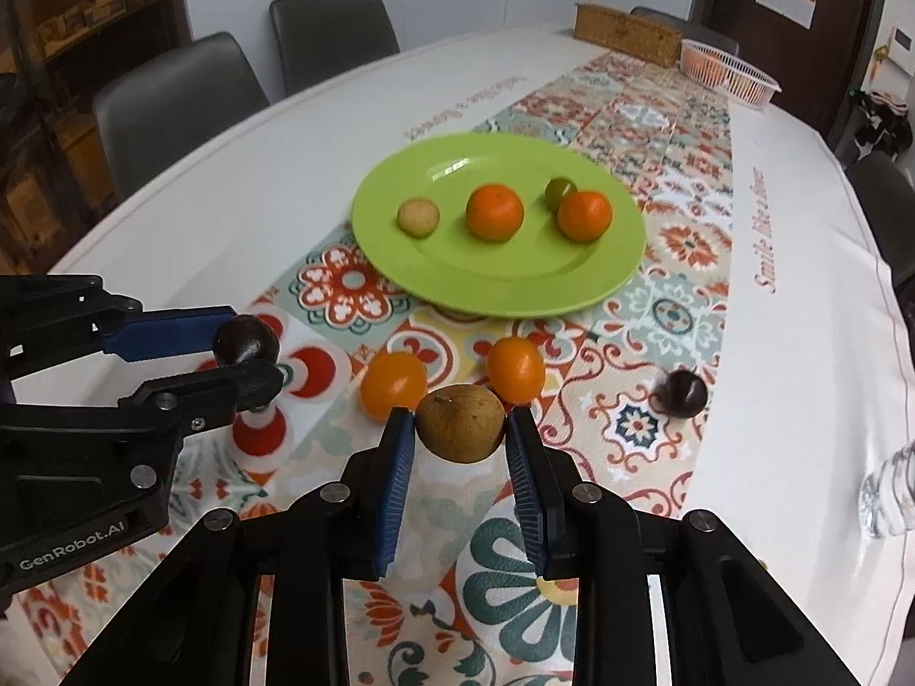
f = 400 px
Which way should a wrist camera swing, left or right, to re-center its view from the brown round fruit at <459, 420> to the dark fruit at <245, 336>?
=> Left
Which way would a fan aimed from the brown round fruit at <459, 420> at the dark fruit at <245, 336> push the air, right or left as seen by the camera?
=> Left
